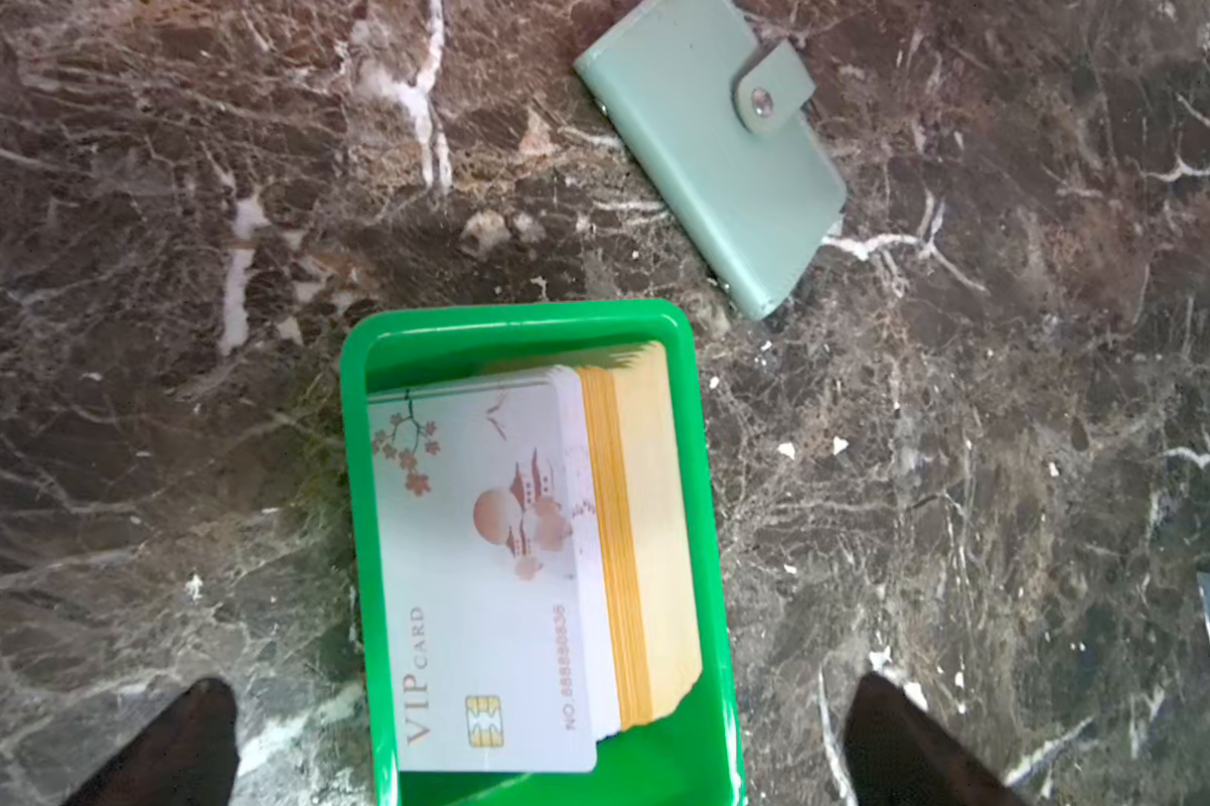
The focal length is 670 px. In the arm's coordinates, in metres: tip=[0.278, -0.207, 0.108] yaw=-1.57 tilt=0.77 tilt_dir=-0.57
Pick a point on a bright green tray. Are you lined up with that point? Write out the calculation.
Bright green tray: at (356, 477)
Going straight down, the gripper lands at: (370, 597)
Gap right in the image ≈ -0.012 m
Gap up in the image ≈ 0.029 m
Image right, in the arm's axes = (cos(yaw), sin(yaw)) = (cos(-1.57), sin(-1.57)) = (0.001, -1.000)
Image up, in the arm's axes = (-sin(yaw), cos(yaw)) = (1.000, 0.001)
Move = gap right × image right + gap up × image up = -0.012 × (0.001, -1.000) + 0.029 × (1.000, 0.001) = (0.029, 0.012) m
New position = tip + move = (0.278, -0.207) + (0.029, 0.012) = (0.307, -0.195) m
Distance to move = √(0.029² + 0.012²) = 0.031 m
Lined up (within 0.02 m)? 0.031 ≥ 0.02, so no
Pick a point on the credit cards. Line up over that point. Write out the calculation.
Credit cards: at (485, 572)
Going straight down, the gripper lands at: (370, 597)
Gap right in the image ≈ 0.024 m
Gap up in the image ≈ 0.006 m
Image right, in the arm's axes = (cos(yaw), sin(yaw)) = (cos(-1.57), sin(-1.57)) = (0.001, -1.000)
Image up, in the arm's axes = (-sin(yaw), cos(yaw)) = (1.000, 0.001)
Move = gap right × image right + gap up × image up = 0.024 × (0.001, -1.000) + 0.006 × (1.000, 0.001) = (0.006, -0.024) m
New position = tip + move = (0.278, -0.207) + (0.006, -0.024) = (0.284, -0.231) m
Distance to move = √(0.006² + (-0.024)²) = 0.025 m
Lined up to begin with (within 0.02 m)? 0.025 ≥ 0.02, so no
